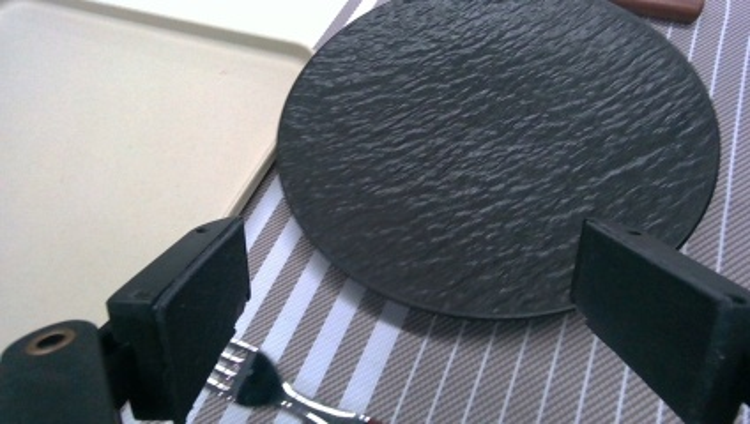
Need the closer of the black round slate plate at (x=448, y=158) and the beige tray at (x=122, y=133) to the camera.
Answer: black round slate plate
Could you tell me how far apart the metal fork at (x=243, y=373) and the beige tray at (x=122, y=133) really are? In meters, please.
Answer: 0.189
